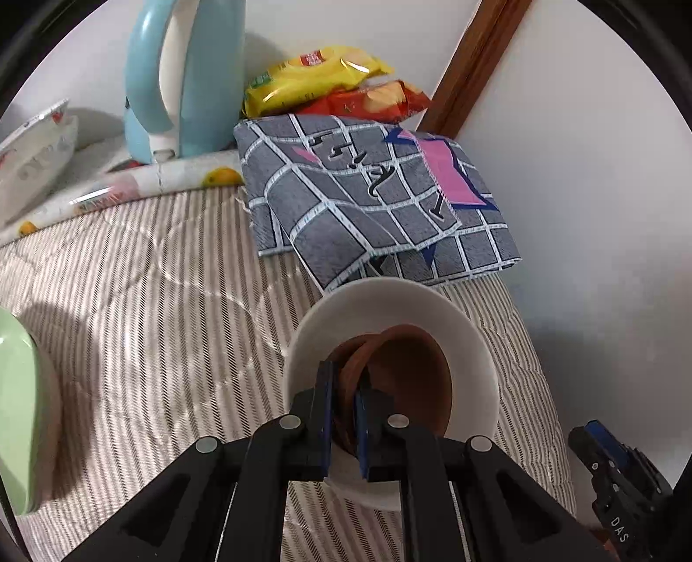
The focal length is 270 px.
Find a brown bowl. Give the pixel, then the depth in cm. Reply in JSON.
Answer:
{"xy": [407, 376], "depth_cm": 12.8}

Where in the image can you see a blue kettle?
(184, 80)

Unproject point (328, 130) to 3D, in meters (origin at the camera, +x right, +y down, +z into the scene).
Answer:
(-0.015, -0.136, 0.214)

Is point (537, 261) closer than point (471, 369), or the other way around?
point (471, 369)

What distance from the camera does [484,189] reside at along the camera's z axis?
0.276m

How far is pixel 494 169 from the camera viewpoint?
1.251 ft

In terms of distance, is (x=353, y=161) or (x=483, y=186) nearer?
(x=353, y=161)

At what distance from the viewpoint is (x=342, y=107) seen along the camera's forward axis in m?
0.255

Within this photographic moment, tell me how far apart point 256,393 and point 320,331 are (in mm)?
62

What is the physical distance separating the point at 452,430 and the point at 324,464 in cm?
11.1

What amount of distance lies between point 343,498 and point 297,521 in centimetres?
3.2

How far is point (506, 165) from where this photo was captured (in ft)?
1.173

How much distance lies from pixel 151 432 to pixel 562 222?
49.5 centimetres

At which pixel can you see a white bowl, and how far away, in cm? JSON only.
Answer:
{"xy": [472, 347], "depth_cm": 14.7}

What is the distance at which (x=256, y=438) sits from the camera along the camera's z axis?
0.061m

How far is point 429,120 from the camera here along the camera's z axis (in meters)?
0.441

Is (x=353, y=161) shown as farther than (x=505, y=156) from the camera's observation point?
No

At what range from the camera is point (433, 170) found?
249mm

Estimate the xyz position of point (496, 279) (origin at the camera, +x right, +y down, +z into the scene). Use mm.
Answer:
(177, -4, 281)

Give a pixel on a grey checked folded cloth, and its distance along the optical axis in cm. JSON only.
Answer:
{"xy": [372, 203], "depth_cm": 21.2}

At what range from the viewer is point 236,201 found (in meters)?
0.226
